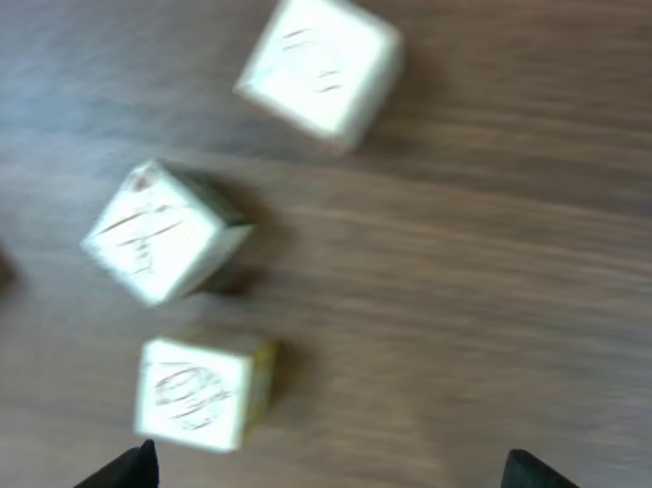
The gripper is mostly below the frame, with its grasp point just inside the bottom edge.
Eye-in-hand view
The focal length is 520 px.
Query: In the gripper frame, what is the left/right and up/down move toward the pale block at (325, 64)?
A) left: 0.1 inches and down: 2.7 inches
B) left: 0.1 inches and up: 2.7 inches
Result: B)
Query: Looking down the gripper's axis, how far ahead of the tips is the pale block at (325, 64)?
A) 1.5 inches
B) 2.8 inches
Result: B)
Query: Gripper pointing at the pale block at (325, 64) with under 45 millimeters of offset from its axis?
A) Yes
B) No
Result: B)
